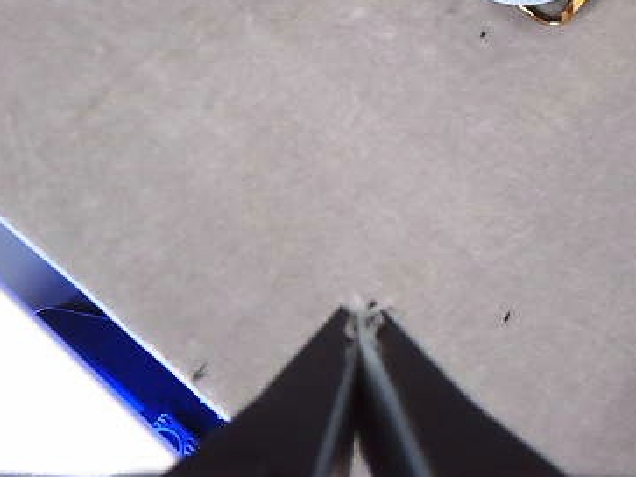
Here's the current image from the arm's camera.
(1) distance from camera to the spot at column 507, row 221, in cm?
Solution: The depth is 42.4 cm.
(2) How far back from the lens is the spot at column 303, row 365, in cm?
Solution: Looks like 10.7 cm.
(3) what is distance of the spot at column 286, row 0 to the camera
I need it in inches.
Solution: The spot at column 286, row 0 sits about 18.1 in away.
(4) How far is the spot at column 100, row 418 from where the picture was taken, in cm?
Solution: 41.2 cm, roughly.
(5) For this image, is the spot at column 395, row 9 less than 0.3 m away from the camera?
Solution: no
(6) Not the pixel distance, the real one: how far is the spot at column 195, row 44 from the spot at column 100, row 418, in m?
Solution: Approximately 0.209 m.
